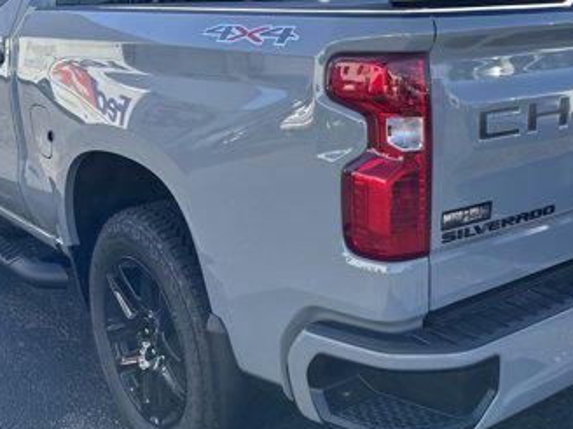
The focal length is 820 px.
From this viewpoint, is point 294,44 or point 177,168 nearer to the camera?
point 294,44

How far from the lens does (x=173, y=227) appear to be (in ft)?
8.88

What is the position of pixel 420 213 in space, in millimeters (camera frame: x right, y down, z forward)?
(319, -2, 1946)

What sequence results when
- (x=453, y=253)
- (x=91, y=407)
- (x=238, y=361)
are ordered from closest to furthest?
(x=453, y=253)
(x=238, y=361)
(x=91, y=407)

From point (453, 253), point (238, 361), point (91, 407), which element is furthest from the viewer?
point (91, 407)

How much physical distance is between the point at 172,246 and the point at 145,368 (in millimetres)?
613

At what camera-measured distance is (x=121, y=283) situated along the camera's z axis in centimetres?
309

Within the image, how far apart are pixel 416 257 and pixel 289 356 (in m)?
0.46

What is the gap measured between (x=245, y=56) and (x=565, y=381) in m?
1.24

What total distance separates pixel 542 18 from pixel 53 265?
2.34 metres

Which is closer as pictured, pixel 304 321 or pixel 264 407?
pixel 304 321

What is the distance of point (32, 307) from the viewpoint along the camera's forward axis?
14.4 ft

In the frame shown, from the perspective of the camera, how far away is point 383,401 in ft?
7.14

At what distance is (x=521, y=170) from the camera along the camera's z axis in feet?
6.91

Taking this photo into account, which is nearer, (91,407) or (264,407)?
(264,407)

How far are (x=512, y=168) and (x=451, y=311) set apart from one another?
1.32 ft

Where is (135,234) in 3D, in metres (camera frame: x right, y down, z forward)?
(-0.49, 0.06, 2.76)

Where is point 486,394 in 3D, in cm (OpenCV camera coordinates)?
(51, 46, 207)

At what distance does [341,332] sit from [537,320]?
515mm

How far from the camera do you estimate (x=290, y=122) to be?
6.72 feet

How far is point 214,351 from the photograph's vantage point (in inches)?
98.3

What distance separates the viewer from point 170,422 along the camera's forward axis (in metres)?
2.88

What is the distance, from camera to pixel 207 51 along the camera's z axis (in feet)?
7.60
